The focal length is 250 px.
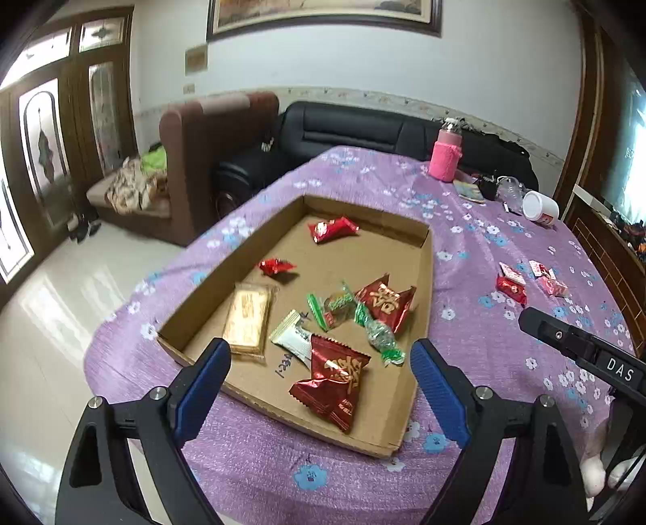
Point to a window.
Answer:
(634, 170)

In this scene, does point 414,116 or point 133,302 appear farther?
point 414,116

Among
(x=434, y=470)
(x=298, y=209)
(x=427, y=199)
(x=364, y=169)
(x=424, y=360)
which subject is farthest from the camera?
(x=364, y=169)

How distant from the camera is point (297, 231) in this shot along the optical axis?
0.362m

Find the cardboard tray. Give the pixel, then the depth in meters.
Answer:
(428, 283), 0.252 meters

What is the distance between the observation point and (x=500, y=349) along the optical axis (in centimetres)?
22.5

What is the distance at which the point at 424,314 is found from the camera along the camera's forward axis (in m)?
0.223

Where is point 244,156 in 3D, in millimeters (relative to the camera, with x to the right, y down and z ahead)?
(-472, -711, 1362)

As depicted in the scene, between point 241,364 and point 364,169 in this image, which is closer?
point 241,364

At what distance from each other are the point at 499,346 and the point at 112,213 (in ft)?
8.465

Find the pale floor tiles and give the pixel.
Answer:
(61, 299)

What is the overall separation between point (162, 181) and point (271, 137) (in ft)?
2.746

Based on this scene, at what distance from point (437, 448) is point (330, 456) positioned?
0.090 meters

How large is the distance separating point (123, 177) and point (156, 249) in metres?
0.816

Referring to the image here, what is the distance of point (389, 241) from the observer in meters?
0.361

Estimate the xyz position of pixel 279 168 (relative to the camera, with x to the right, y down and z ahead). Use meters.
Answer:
(-0.263, -0.648, 1.449)

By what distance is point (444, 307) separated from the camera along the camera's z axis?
273 mm

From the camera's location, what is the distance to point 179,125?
929mm

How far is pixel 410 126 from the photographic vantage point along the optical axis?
131.1 centimetres

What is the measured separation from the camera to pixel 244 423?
0.158 m
